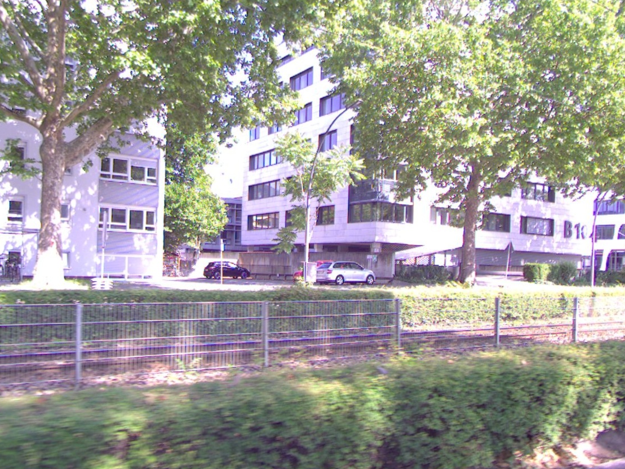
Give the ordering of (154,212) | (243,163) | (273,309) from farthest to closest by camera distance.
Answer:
(243,163) → (154,212) → (273,309)

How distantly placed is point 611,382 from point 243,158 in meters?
61.2

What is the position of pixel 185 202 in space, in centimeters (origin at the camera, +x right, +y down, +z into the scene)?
(-1151, -280, 4918)

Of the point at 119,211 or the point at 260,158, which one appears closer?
the point at 119,211

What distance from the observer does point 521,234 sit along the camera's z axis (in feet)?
190

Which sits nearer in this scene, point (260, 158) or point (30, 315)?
point (30, 315)

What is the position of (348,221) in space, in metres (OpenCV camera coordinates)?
(2.93, -1.01, 48.84)

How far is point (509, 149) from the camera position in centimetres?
2800

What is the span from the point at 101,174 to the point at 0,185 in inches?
226

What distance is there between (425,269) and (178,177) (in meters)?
21.4

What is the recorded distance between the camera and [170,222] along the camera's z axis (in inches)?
1802

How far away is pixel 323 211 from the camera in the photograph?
56.9 meters

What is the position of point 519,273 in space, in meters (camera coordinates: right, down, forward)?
(15.80, 2.97, 45.77)

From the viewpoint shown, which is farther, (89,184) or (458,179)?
(458,179)

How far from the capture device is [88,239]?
31.2m

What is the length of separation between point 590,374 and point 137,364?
5162 millimetres

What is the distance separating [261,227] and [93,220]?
98.1 feet

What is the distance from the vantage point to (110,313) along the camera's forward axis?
938cm

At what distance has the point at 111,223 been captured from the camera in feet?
118

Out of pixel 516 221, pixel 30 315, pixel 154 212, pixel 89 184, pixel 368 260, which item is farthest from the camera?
pixel 516 221

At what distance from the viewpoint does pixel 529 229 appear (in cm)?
5877

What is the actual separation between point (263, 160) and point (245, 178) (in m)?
3.73

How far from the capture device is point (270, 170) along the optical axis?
59.5 metres
